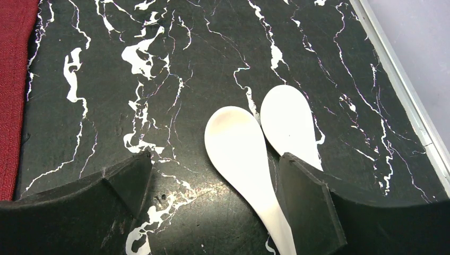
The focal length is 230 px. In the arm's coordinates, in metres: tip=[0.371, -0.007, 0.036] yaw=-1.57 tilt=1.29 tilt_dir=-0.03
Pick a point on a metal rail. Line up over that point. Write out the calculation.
Metal rail: pixel (403, 90)
Spot straight below the gripper: (212, 162)
Offset right in the picture ≈ 0.188 m
Offset up in the picture ≈ 0.080 m
Picture right, in the arm's axes = (cos(yaw), sin(yaw)) = (cos(-1.57), sin(-1.57)) = (0.001, -1.000)
Picture up, in the arm's axes = (-sin(yaw), cos(yaw)) = (1.000, 0.001)
Move = offset right × picture right + offset up × picture up = 0.188 × (0.001, -1.000) + 0.080 × (1.000, 0.001) = (0.080, -0.188) m
Target = tip + move = (0.371, -0.007) + (0.080, -0.188) = (0.451, -0.195) m
Length of the move = √(0.080² + (-0.188)²) = 0.204 m
Lined up before moving (within 0.02 m)? 0.204 ≥ 0.02, so no
